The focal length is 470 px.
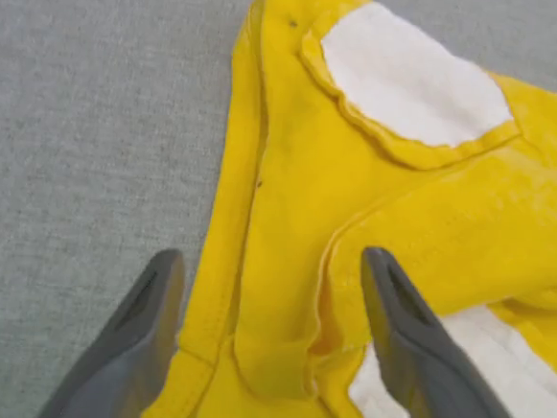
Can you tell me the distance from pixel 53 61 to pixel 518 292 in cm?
18.6

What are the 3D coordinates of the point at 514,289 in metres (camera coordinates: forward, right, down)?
(0.147, 0.073, 0.025)

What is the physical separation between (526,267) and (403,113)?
0.071 meters

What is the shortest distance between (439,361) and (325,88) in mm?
120

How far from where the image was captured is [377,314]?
0.102m

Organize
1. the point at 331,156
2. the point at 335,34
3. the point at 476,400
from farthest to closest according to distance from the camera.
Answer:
the point at 335,34
the point at 331,156
the point at 476,400

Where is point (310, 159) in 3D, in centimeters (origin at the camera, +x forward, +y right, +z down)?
(16.4, 1.1, -1.7)

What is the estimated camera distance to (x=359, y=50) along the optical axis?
0.191 metres

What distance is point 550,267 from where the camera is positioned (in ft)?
0.497

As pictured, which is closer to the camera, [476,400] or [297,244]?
[476,400]

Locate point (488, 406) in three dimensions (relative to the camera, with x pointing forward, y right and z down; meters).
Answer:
(0.076, 0.034, 0.032)

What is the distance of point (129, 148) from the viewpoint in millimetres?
164

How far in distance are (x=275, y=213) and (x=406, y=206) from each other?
0.140 feet

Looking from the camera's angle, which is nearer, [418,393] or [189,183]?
[418,393]

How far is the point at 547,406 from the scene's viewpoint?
0.142 metres

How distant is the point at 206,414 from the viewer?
12.0 cm

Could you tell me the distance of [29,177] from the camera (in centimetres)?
14.8

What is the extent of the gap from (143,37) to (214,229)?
0.328ft

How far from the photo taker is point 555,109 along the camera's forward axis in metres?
0.218

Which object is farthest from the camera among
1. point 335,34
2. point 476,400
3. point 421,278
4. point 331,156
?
point 335,34

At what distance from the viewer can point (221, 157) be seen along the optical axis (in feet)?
0.557

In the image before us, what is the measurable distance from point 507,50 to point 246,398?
0.752 ft

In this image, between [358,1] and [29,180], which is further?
[358,1]
